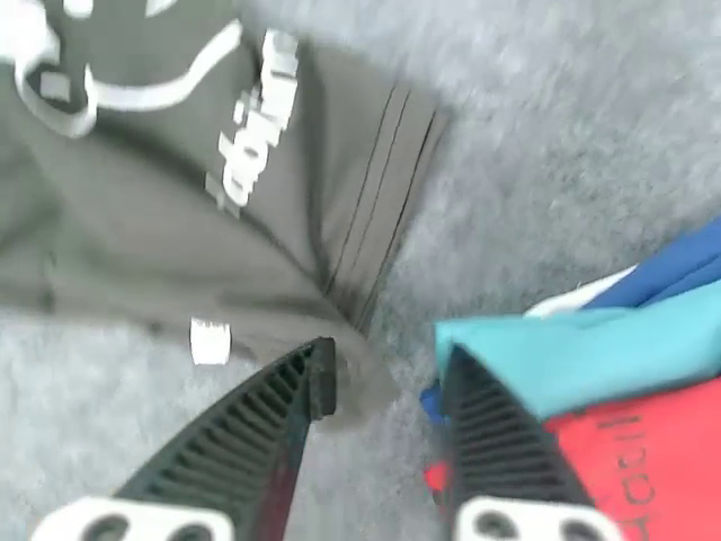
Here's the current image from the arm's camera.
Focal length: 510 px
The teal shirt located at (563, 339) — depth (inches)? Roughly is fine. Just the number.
8
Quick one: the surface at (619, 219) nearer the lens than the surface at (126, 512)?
no
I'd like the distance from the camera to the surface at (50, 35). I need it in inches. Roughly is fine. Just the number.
7
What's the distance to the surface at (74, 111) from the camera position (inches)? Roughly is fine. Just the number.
8
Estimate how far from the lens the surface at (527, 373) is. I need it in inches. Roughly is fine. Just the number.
8
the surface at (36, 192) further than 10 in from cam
no
